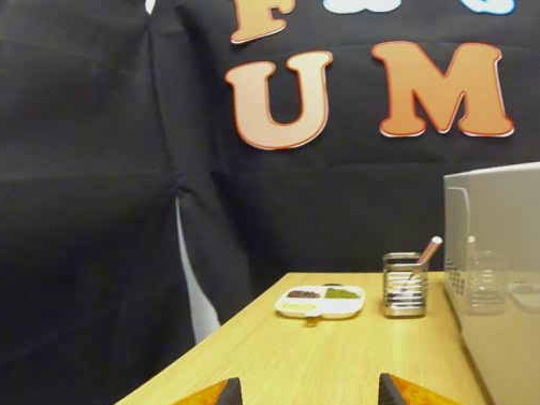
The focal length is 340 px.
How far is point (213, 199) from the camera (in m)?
1.054
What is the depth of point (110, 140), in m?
0.765
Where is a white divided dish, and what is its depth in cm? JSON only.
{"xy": [320, 301], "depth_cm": 64.3}
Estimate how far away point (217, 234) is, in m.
1.072
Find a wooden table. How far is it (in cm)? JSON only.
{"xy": [320, 382], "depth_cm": 36.0}
